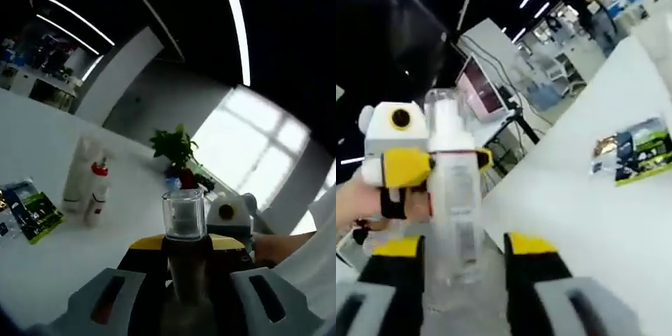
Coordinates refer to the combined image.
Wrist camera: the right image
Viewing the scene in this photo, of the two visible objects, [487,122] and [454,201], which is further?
[487,122]

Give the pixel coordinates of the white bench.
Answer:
(662, 233)

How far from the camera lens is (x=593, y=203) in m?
0.307

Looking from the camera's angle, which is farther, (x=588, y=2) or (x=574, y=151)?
(x=588, y=2)

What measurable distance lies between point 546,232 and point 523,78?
4.182 m

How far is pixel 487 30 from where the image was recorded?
418.4 cm

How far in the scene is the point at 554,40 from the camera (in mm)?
2797

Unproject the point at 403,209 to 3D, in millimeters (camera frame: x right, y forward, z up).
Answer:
(-113, 214, -50)

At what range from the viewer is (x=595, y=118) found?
20.46 inches

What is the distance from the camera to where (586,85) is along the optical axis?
119.02 inches

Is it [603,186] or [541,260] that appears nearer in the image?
[541,260]

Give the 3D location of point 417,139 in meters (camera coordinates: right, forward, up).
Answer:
(-0.095, 0.213, 0.031)

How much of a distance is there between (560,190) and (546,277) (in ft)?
1.116

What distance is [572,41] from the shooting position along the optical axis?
252.7 cm

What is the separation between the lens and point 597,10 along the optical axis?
1.564 meters

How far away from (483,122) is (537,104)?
3.013 meters

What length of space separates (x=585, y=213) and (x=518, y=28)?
5718 mm

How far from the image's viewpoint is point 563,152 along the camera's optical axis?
1.689 feet
